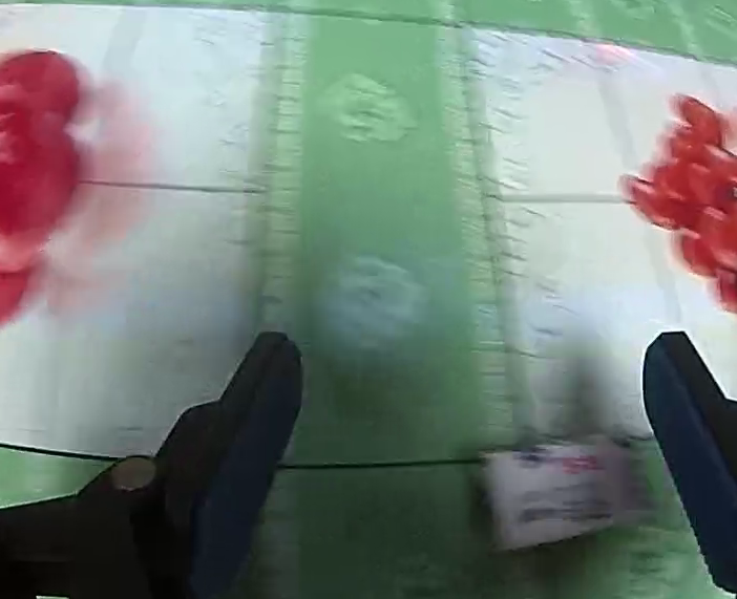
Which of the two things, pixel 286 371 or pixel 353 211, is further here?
pixel 353 211

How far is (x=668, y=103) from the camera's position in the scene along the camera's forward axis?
0.644 feet

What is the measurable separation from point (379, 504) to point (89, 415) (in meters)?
0.065

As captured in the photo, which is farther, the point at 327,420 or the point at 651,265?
the point at 651,265

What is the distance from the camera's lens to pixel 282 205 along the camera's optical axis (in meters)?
0.160

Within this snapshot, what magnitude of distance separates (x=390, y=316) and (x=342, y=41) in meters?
0.091

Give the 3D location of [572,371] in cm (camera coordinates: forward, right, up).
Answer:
(15.1, 4.9, -1.9)

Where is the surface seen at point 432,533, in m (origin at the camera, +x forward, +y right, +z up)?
(0.132, 0.012, -0.051)

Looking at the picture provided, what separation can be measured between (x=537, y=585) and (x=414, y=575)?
27 millimetres

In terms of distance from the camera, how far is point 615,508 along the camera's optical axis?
13.8 cm

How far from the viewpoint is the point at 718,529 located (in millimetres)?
77

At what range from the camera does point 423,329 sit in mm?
152

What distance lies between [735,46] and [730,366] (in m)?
0.149

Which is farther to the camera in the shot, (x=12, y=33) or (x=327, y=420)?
(x=12, y=33)

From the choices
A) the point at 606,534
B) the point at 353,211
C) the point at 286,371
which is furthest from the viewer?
the point at 353,211

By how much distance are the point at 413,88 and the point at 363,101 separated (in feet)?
0.053

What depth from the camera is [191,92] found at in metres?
0.171

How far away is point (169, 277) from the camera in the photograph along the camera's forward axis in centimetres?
14.8

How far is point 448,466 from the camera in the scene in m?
0.139

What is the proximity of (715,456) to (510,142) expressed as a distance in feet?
0.395

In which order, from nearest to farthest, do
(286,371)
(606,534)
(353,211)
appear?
(286,371) < (606,534) < (353,211)

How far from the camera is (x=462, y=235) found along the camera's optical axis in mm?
164

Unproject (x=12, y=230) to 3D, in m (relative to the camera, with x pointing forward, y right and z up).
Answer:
(0.146, -0.091, 0.013)
